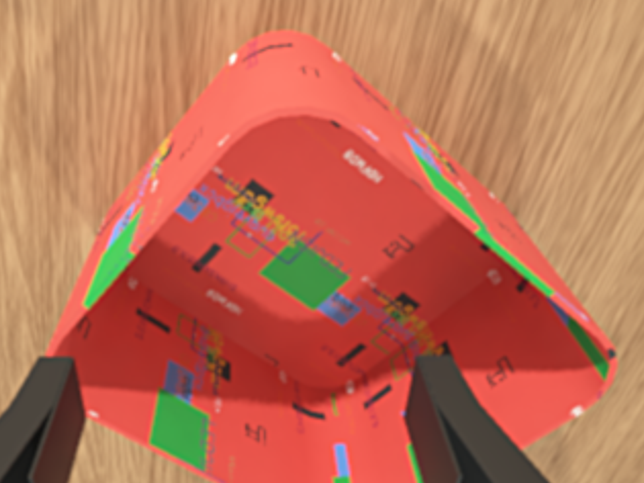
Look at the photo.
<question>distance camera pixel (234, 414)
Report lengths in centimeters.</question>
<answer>~26.0 cm</answer>
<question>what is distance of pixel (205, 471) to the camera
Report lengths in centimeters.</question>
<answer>~22.4 cm</answer>
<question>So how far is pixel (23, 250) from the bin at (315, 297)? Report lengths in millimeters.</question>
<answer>~143 mm</answer>
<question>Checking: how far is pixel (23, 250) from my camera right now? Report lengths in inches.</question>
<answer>~10.3 in</answer>
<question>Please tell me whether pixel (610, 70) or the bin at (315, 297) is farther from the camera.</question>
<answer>The bin at (315, 297)</answer>
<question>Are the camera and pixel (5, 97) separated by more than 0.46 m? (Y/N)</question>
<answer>N</answer>
